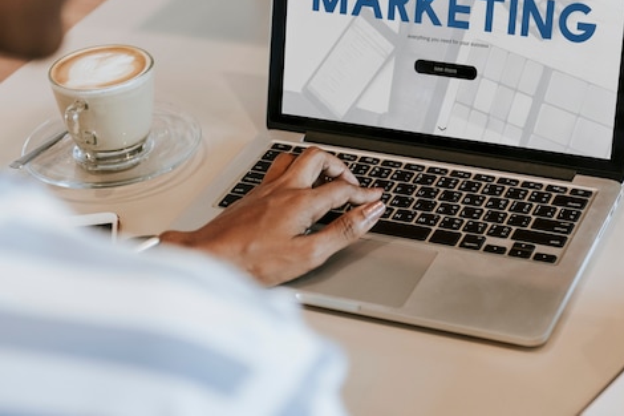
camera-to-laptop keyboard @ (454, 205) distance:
1.3 m
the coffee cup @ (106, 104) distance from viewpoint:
1.4 m
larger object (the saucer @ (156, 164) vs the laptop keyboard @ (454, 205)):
the laptop keyboard
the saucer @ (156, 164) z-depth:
1.4 m
